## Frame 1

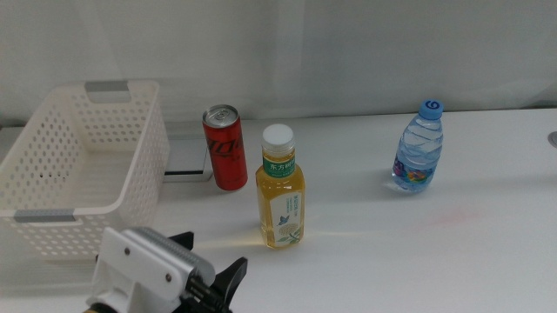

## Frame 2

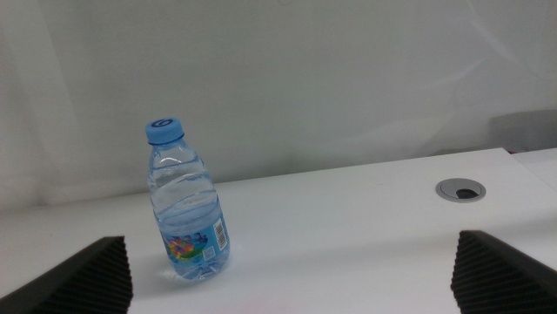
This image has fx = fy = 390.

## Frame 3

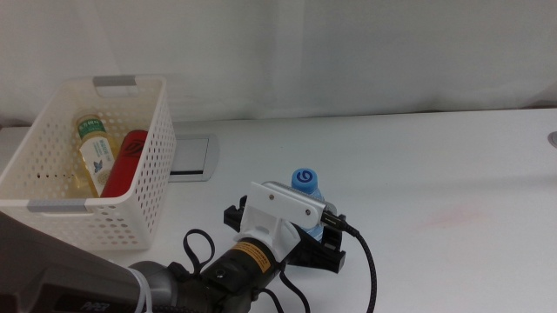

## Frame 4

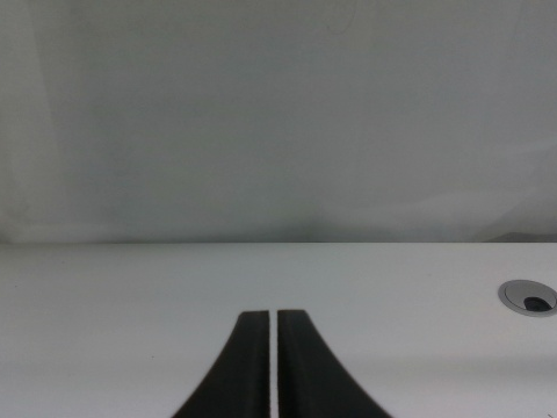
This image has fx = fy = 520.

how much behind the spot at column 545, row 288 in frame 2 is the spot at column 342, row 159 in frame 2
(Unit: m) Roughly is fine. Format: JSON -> {"estimate_m": 0.53}
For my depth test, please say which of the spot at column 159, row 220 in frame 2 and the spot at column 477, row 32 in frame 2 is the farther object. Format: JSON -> {"estimate": "spot at column 477, row 32 in frame 2"}
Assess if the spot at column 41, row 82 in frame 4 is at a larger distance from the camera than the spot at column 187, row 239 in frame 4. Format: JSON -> {"estimate": false}
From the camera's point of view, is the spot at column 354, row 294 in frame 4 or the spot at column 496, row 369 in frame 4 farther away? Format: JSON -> {"estimate": "spot at column 354, row 294 in frame 4"}
